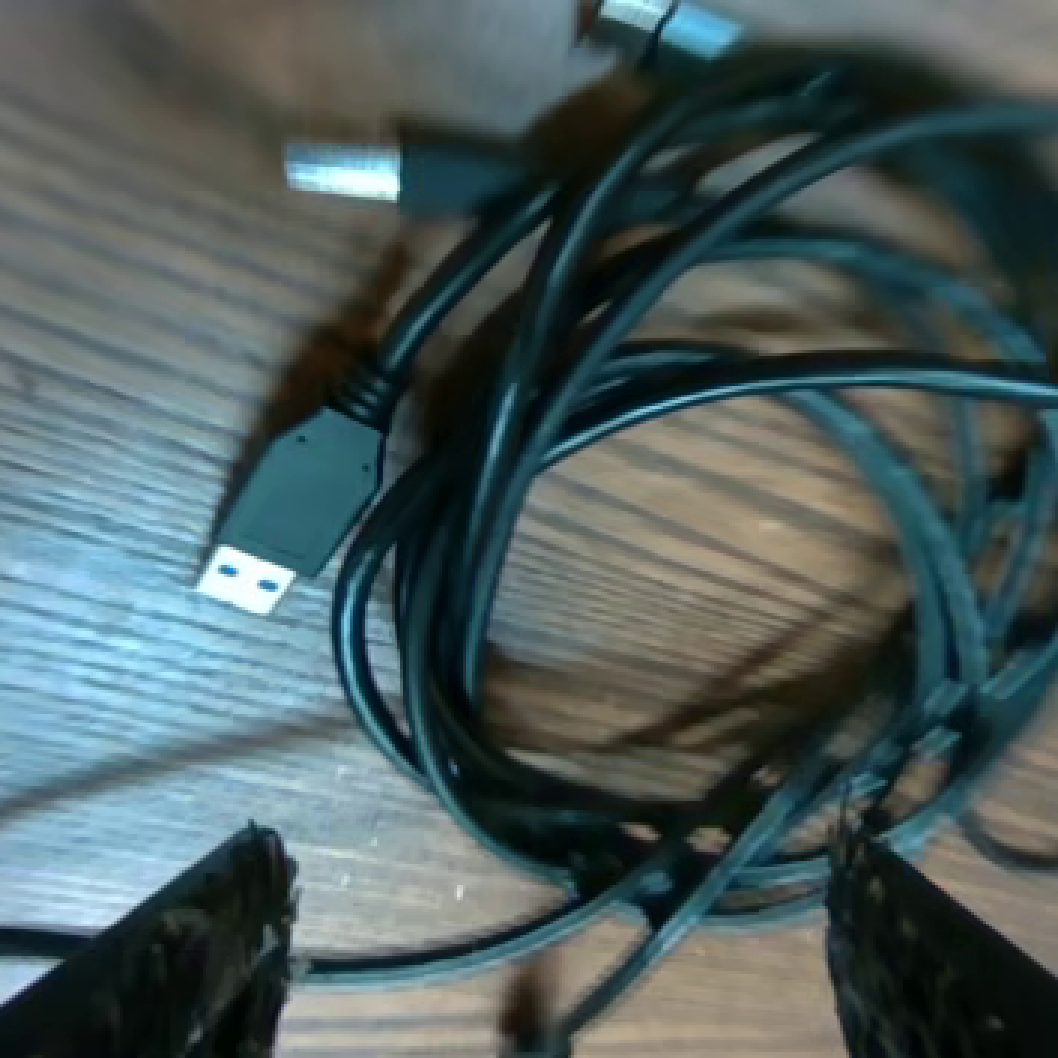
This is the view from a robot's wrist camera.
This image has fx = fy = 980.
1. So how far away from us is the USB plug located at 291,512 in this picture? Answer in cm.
It's 13.7 centimeters away.
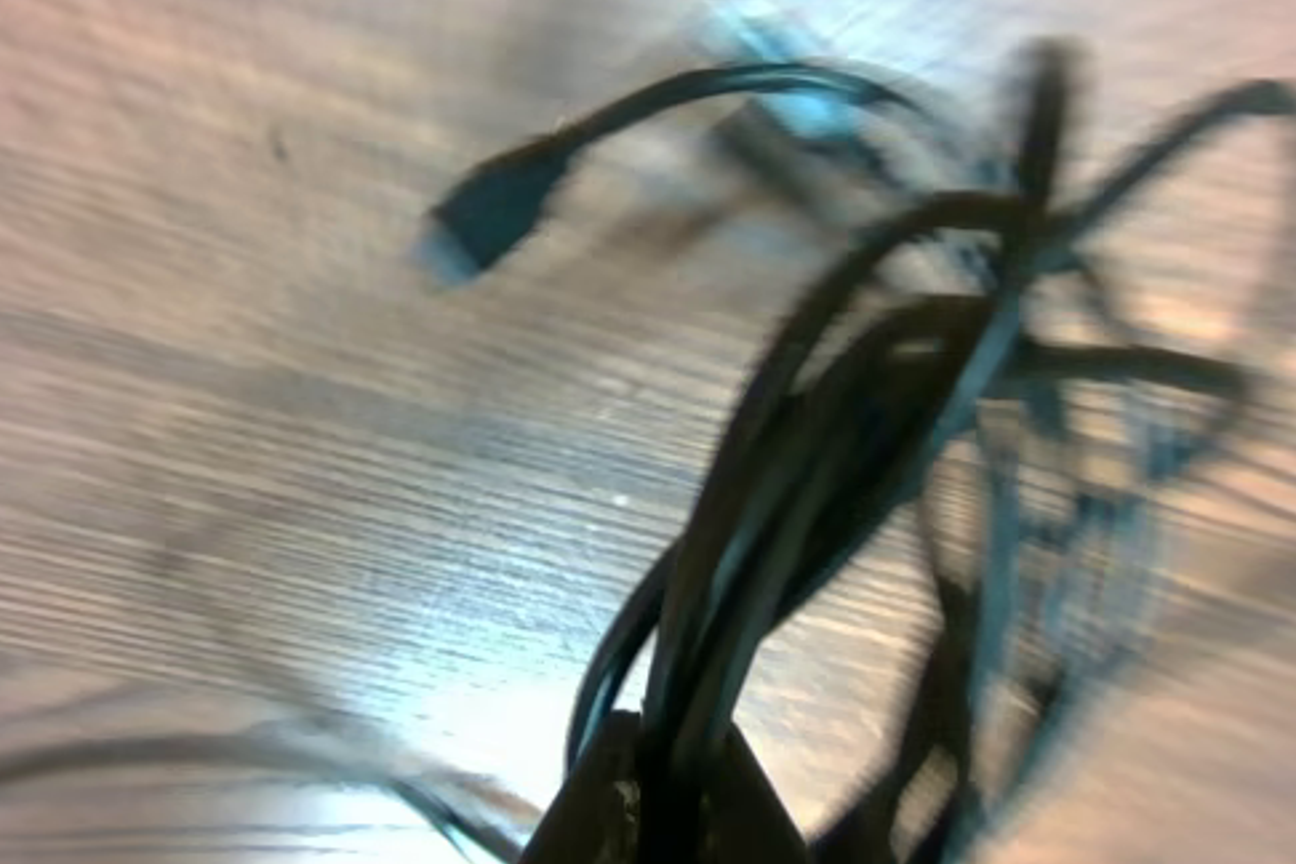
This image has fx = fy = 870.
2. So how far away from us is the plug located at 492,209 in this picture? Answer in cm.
It's 19.3 centimeters away.
